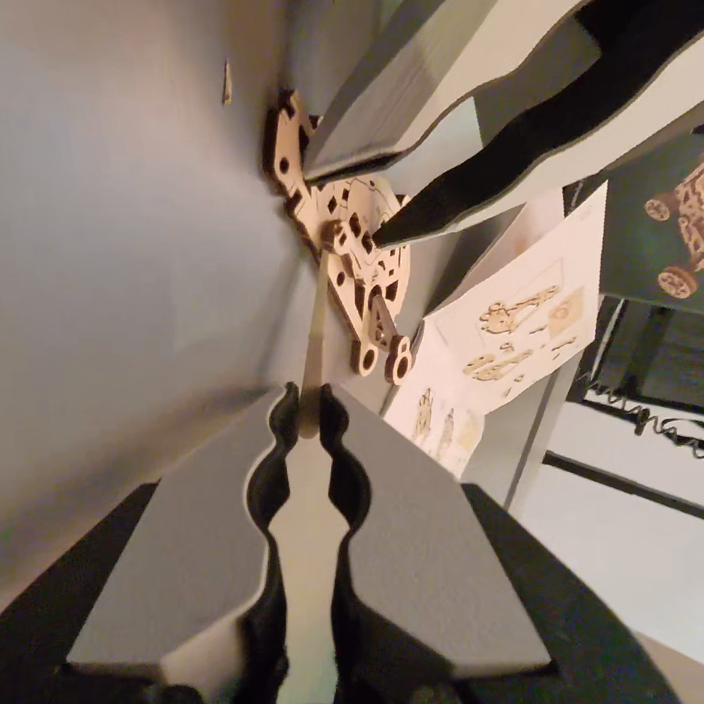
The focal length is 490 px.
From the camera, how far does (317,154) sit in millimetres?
133

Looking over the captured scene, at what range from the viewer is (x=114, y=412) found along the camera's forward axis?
10.6 cm

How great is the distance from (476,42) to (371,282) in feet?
0.26

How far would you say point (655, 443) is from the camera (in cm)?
378.1

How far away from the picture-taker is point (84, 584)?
0.215 ft

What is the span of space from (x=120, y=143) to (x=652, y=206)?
32.7 cm

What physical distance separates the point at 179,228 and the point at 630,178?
1.025 ft

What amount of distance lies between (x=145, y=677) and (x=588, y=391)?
230.2 centimetres

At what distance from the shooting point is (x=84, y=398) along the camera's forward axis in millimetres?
99

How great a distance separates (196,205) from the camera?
0.375 ft

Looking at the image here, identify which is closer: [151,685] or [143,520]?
[151,685]

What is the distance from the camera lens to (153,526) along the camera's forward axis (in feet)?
0.25

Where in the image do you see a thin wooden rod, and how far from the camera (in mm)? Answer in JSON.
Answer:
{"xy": [313, 354], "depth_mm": 138}

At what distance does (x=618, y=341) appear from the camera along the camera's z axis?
221.1 cm

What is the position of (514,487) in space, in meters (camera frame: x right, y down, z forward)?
(0.184, 0.161, 0.566)

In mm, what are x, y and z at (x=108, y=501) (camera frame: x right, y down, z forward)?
(-58, 36, 109)

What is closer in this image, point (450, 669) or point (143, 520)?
point (450, 669)
